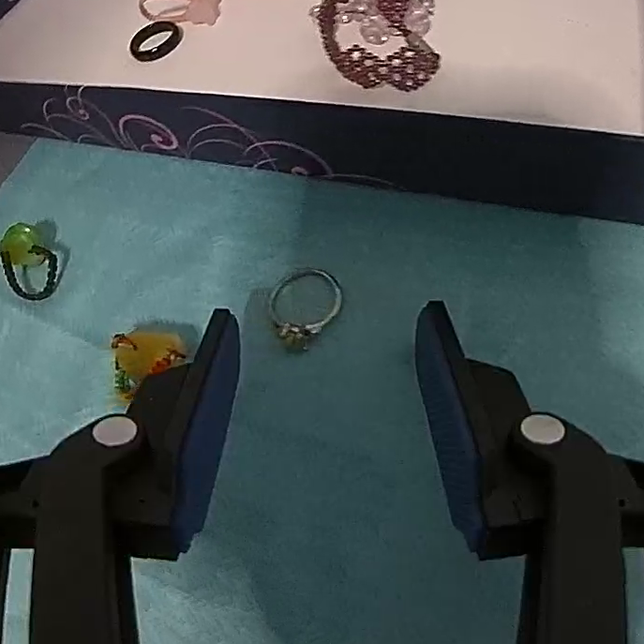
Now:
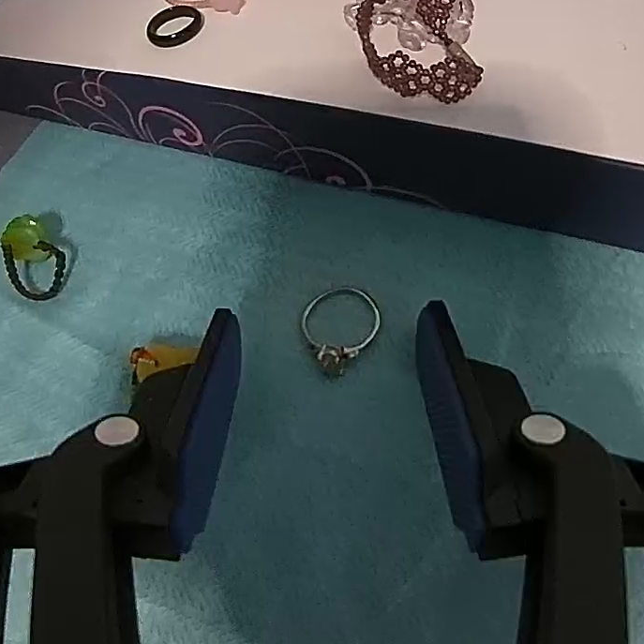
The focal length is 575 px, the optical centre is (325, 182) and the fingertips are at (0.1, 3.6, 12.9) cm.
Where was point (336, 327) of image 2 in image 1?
[301, 307]
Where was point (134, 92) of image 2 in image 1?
[115, 104]
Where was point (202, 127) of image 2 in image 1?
[176, 130]
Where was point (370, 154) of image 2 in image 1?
[331, 144]
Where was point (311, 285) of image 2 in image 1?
[277, 270]
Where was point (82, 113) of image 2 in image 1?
[69, 128]
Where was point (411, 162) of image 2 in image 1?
[369, 148]
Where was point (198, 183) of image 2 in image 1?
[175, 184]
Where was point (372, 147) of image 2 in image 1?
[333, 137]
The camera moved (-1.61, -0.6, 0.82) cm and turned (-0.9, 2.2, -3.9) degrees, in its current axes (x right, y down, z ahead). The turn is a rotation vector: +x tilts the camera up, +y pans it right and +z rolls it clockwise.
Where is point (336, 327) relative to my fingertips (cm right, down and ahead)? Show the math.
Same point in image 1: (301, 307)
Lens distortion: small
Corrected for the turn = (301, 307) rotated by (0.9, -2.2, 3.9) degrees = (271, 295)
Shift in x = 271 - 336 = -65 px
Pixels from centre = 271 - 325 = -54 px
Depth = (focal length · move right - pixels from centre · move ahead) / shift = (575 · (-1.61) - (-54) · 0.82) / (-65) = (-925.75 - (-44.28)) / (-65) = -881.47 / (-65) = 13.6 cm
Right of the camera = (x - centre x) · depth / focal length = (336 - 325) · 13.6 / 575 = 0.3 cm
Down from the camera = (y - centre y) · depth / focal length = (327 - 182) · 13.6 / 575 = 3.4 cm
From the fingertips = (right, down, depth) - fingertips = (0.3, 3.4, 13.6) - (0.1, 3.6, 12.9) = (0.2, -0.2, 0.7) cm
Between the fingers? maybe
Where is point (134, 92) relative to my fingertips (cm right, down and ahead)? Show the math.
Same point in image 1: (115, 104)
Lens distortion: too large to triangulate
Depth by eye ≈ 15.6 cm
Right of the camera ≈ -5.4 cm
Down from the camera ≈ -2.6 cm
From the fingertips = (right, down, depth) - fingertips = (-5.4, -2.6, 15.6) - (0.1, 3.6, 12.9) = (-5.5, -6.2, 2.7) cm
Between the fingers? no
